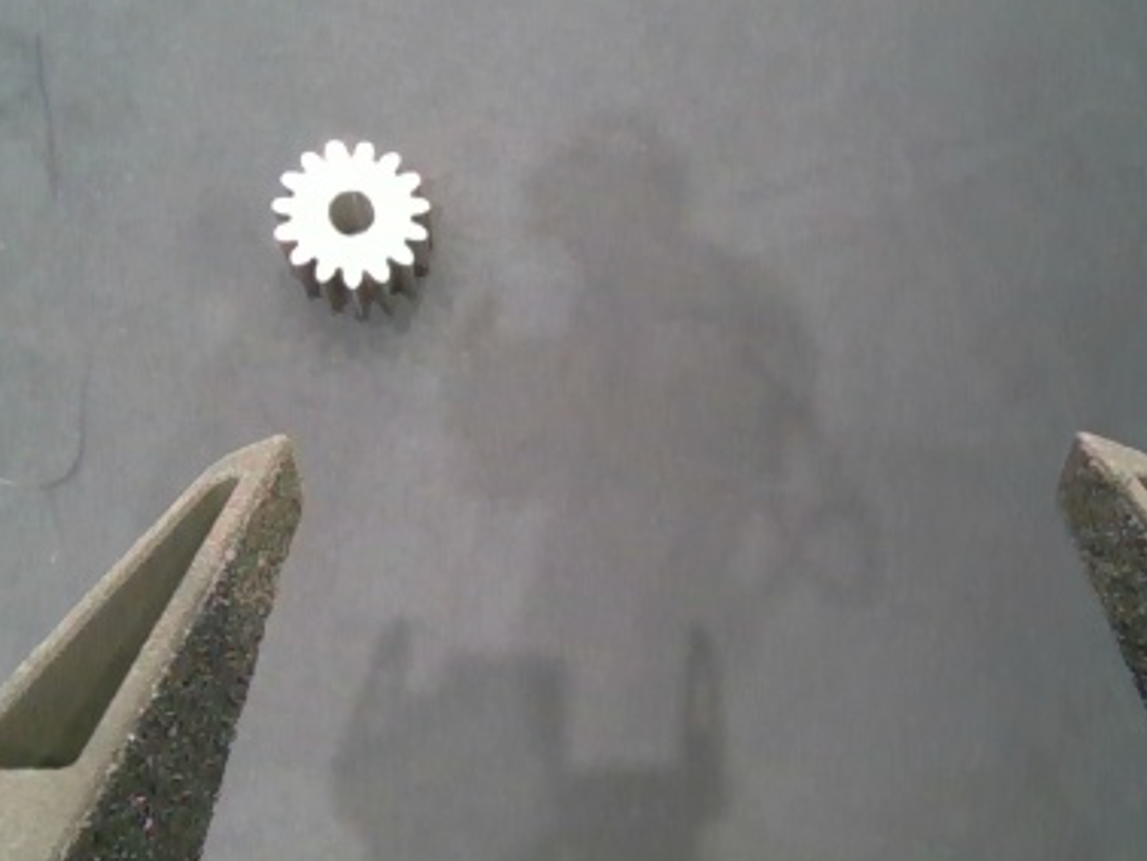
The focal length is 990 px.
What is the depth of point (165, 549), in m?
0.102
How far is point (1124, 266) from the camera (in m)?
0.389
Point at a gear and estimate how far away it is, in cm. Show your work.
Location: (354, 235)
Endpoints: (321, 156), (388, 289)
Size in the image = √((388 − 321)² + (289 − 156)²) = 149 px
Actual size ≈ 5.1 cm
Distance = focal length × actual size ÷ size in the image = 990 × 5.1 ÷ 149 = 33.9 cm
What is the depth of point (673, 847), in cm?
34.2
